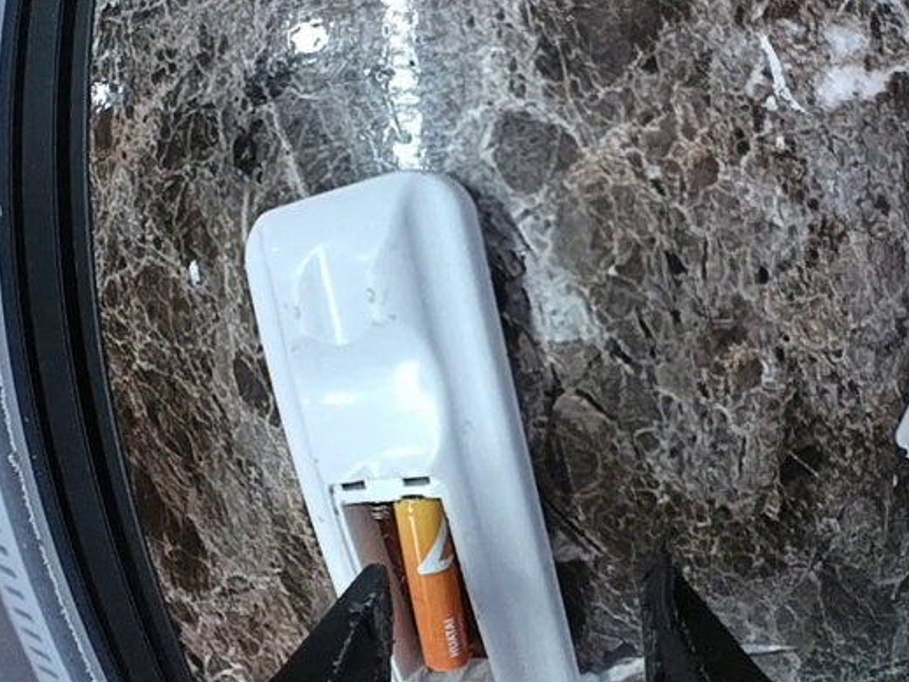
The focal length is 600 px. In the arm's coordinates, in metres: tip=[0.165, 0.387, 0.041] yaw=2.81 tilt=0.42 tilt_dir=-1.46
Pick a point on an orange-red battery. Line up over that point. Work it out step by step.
Orange-red battery: pixel (420, 518)
Spot straight below the gripper: (529, 557)
Offset right in the picture: about -0.022 m
Offset up in the picture: about 0.007 m
Picture right, in the arm's axes = (cos(yaw), sin(yaw)) = (cos(2.81), sin(2.81)) = (-0.946, 0.326)
Picture up, in the arm's axes = (-sin(yaw), cos(yaw)) = (-0.326, -0.946)
Move = offset right * picture right + offset up * picture up = -0.022 * (-0.946, 0.326) + 0.007 * (-0.326, -0.946) = (0.019, -0.014) m
Goal = tip + move = (0.165, 0.387) + (0.019, -0.014) = (0.184, 0.373) m
Distance to move = sqrt(0.019^2 + (-0.014)^2) = 0.024 m
Lined up to begin with (within 0.02 m)? 0.024 >= 0.02, so no
